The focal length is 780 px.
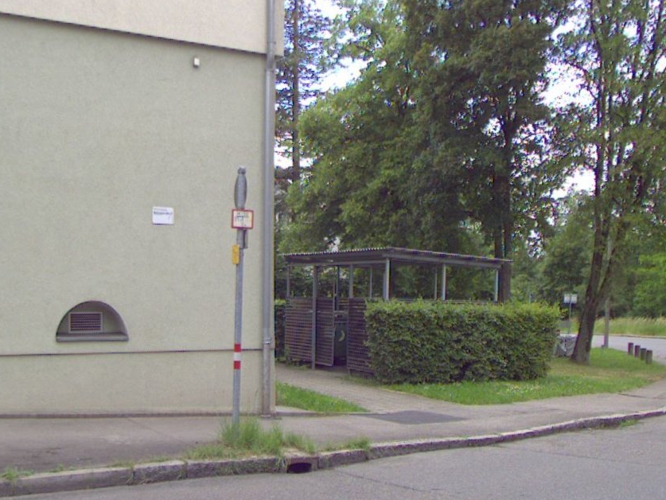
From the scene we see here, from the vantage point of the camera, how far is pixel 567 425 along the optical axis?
38.8 ft

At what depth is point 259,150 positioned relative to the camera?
10860 millimetres

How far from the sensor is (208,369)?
34.4ft

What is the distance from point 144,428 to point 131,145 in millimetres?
3557

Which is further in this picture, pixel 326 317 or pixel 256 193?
pixel 326 317

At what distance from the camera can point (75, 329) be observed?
9577 mm

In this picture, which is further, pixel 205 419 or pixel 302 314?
pixel 302 314

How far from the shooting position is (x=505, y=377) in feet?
56.0

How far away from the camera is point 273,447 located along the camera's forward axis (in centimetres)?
831

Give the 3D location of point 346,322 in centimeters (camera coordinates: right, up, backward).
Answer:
(31, -167, -1878)

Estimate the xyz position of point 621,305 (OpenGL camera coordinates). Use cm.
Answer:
(2482, -478, -7152)

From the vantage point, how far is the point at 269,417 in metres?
8.88

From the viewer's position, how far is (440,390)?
48.0 ft

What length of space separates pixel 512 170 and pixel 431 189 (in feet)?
14.6

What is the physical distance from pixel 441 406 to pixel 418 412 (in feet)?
2.93

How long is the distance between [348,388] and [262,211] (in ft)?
16.0

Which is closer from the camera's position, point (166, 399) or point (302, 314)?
point (166, 399)

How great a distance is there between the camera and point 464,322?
17.6 m

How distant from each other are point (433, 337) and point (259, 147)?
7715 mm

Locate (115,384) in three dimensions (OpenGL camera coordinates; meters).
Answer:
(-2.80, -1.65, -9.77)

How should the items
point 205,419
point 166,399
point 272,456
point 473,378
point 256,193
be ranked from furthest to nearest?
point 473,378 → point 256,193 → point 166,399 → point 205,419 → point 272,456

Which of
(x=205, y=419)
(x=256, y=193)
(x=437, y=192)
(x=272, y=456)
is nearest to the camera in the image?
(x=272, y=456)

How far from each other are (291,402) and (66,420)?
3.64 meters
